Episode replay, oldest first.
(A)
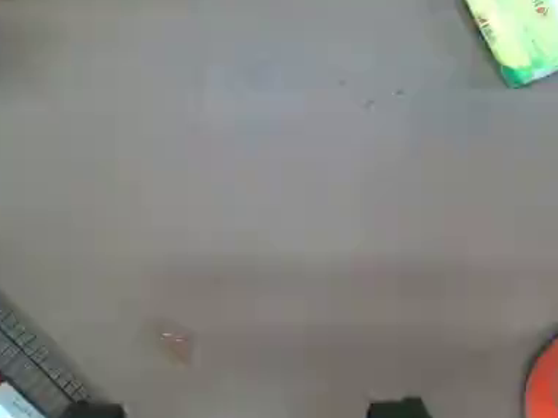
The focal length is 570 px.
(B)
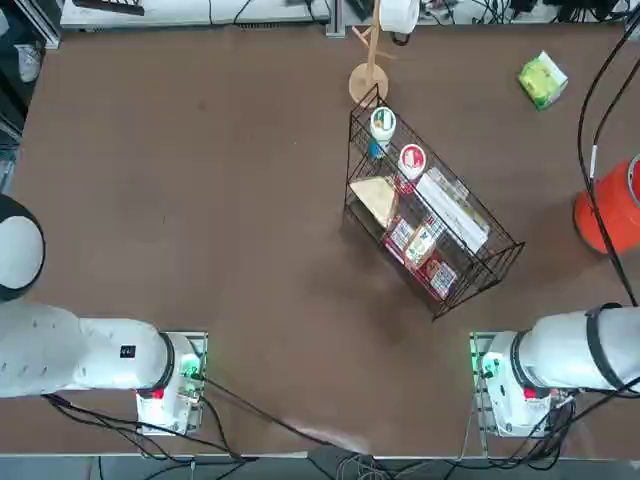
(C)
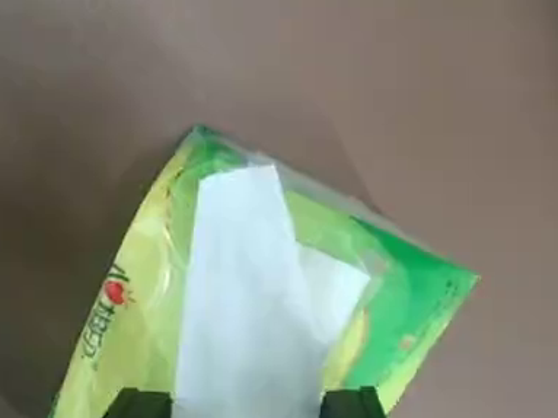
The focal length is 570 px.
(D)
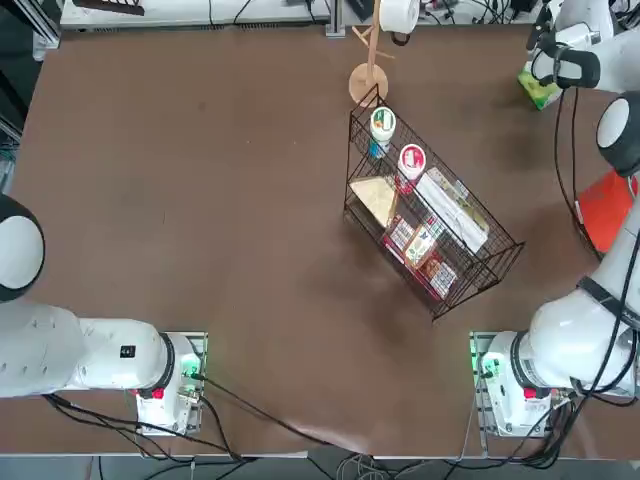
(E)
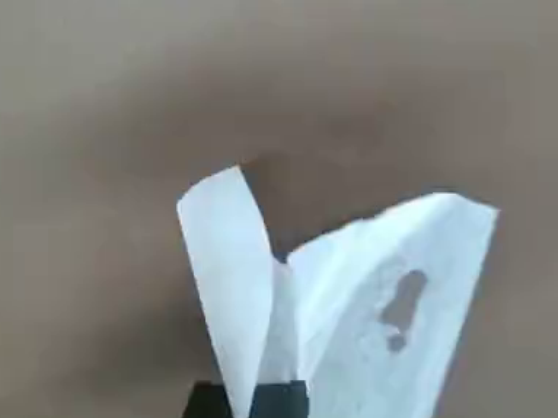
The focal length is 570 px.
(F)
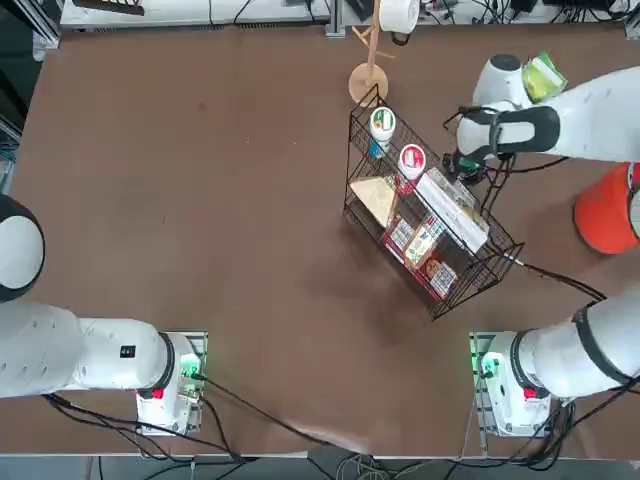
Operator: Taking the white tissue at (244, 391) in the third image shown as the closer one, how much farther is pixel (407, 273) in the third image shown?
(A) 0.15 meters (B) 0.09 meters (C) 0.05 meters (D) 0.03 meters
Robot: D
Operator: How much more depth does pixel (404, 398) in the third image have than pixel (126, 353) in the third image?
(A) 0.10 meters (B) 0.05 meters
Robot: A
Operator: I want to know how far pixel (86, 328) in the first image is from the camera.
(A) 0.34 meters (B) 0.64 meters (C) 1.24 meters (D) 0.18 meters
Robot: B
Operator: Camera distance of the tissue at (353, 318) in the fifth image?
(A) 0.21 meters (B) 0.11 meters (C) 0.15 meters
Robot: A
